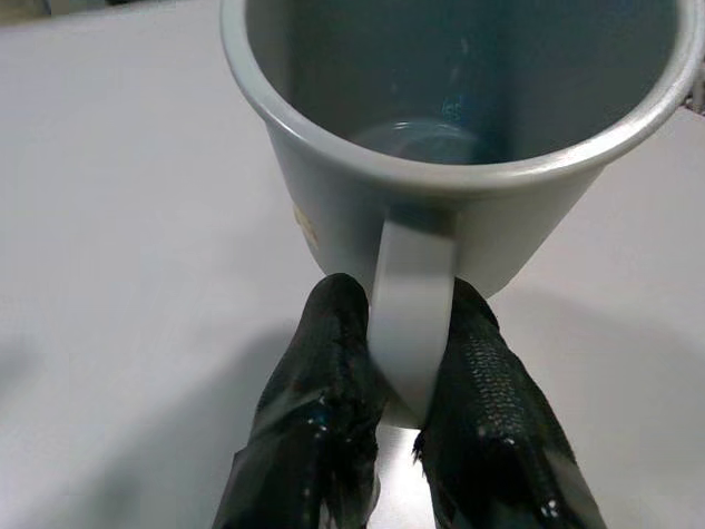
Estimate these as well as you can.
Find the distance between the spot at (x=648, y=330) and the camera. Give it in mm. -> 231 mm
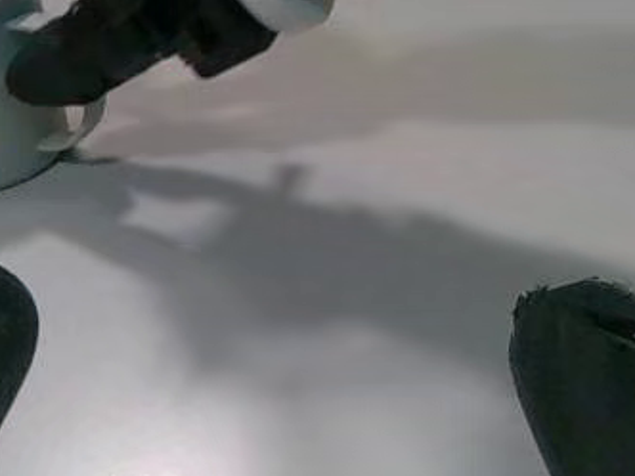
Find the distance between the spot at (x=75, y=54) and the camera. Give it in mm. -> 257 mm
